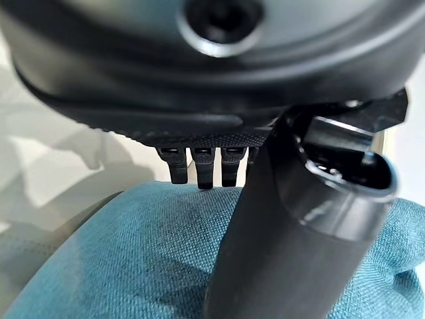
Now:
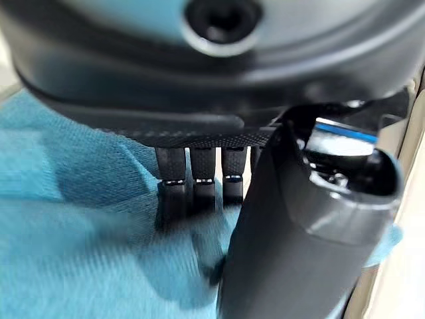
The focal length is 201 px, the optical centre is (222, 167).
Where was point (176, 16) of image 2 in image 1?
moved
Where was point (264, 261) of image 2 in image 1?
on the gripper
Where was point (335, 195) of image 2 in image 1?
moved
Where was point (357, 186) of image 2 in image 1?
on the gripper
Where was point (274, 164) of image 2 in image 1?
on the gripper
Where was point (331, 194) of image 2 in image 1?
moved
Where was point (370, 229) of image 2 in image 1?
on the gripper
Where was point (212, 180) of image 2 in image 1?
on the gripper
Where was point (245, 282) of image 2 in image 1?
on the gripper
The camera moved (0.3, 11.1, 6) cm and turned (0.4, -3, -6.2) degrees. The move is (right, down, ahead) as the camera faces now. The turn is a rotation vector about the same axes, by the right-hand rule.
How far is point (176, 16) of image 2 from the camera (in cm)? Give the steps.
Same point in image 1: it moved, so can't triangulate
Depth: about 4.1 cm
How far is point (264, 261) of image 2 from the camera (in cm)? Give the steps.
Same point in image 1: it moves with the camera, so can't triangulate
Depth: about 6.8 cm
